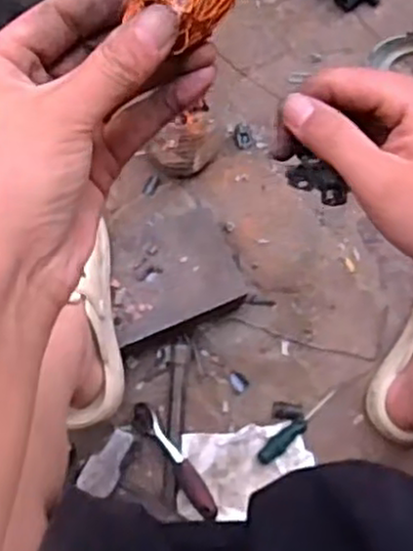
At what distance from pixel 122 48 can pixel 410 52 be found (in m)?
0.78

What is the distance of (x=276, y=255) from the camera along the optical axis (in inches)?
34.84

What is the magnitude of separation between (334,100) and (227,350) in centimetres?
56.0

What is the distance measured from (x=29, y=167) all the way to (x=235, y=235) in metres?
0.65

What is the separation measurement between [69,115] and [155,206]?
65.2 cm

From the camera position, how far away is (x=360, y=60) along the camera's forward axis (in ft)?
3.09

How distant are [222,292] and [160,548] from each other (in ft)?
1.13

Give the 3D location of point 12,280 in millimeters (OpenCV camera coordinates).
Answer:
(-67, 2, 248)

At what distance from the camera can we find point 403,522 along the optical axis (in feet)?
1.54

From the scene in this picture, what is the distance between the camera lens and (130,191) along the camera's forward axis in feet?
2.93

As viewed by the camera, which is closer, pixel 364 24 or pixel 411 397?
pixel 411 397

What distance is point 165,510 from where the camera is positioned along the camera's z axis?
78.7 centimetres

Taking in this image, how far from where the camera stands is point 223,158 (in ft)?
2.95

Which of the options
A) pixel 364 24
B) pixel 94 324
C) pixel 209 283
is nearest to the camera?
pixel 94 324

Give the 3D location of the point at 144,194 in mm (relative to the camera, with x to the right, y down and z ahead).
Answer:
(-78, -103, 897)

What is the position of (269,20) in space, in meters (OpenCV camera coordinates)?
(0.087, -0.350, 0.949)

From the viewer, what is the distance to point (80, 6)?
276 millimetres

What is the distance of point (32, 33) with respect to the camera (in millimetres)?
272

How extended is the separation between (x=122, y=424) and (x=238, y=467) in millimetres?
137

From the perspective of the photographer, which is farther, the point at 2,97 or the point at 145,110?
the point at 145,110

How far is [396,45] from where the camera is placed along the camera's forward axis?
93.2 cm

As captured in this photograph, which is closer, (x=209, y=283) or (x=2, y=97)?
(x=2, y=97)

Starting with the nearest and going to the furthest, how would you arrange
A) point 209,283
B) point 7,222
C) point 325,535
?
point 7,222
point 325,535
point 209,283
